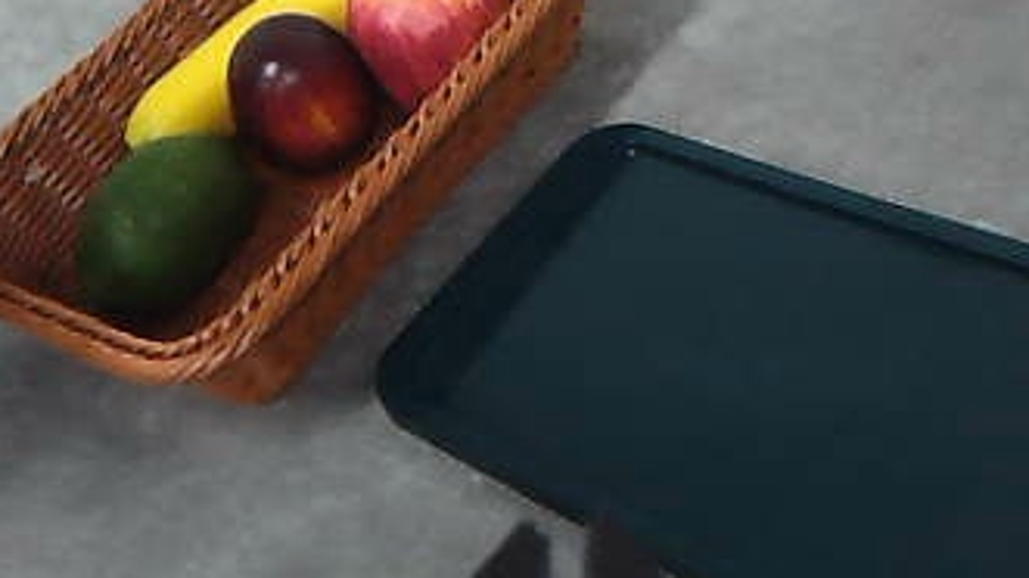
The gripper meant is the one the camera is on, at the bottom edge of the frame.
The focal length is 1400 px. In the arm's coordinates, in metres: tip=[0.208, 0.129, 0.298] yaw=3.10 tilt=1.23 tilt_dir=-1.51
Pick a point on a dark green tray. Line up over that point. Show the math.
Dark green tray: pixel (831, 405)
Where the gripper would land: below the image
Gap right in the image ≈ 0.017 m
Gap up in the image ≈ 0.236 m
Image right, in the arm's axes = (cos(yaw), sin(yaw)) = (cos(3.10), sin(3.10)) = (-0.999, 0.042)
Image up, in the arm's axes = (-sin(yaw), cos(yaw)) = (-0.042, -0.999)
Move = gap right · image right + gap up · image up = 0.017 · (-0.999, 0.042) + 0.236 · (-0.042, -0.999) = (-0.027, -0.235) m
Goal = tip + move = (0.208, 0.129) + (-0.027, -0.235) = (0.181, -0.106) m
Distance to move = √((-0.027)² + (-0.235)²) = 0.237 m
Lined up before moving (within 0.02 m)? 0.237 ≥ 0.02, so no
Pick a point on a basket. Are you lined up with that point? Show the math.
Basket: pixel (355, 231)
Where the gripper would land: below the image
Gap right in the image ≈ -0.136 m
Gap up in the image ≈ 0.306 m
Image right, in the arm's axes = (cos(yaw), sin(yaw)) = (cos(3.10), sin(3.10)) = (-0.999, 0.042)
Image up, in the arm's axes = (-sin(yaw), cos(yaw)) = (-0.042, -0.999)
Move = gap right · image right + gap up · image up = -0.136 · (-0.999, 0.042) + 0.306 · (-0.042, -0.999) = (0.123, -0.311) m
Goal = tip + move = (0.208, 0.129) + (0.123, -0.311) = (0.331, -0.182) m
Distance to move = √(0.123² + (-0.311)²) = 0.334 m
Lined up (within 0.02 m)? 0.334 ≥ 0.02, so no
